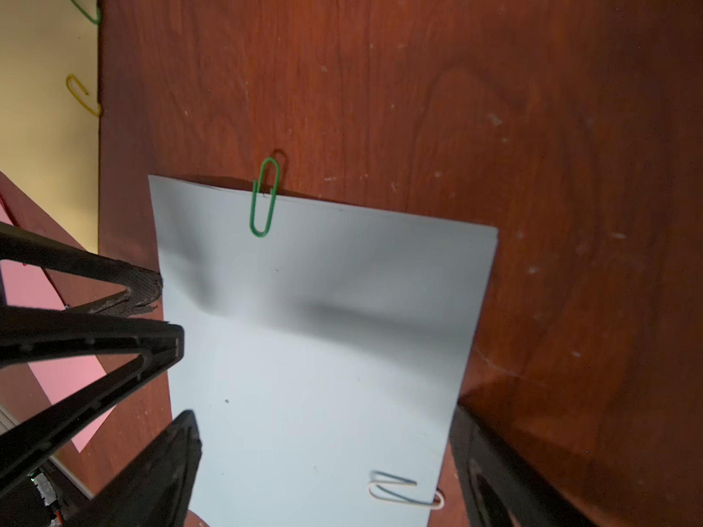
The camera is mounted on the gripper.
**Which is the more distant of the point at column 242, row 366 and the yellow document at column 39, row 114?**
the yellow document at column 39, row 114

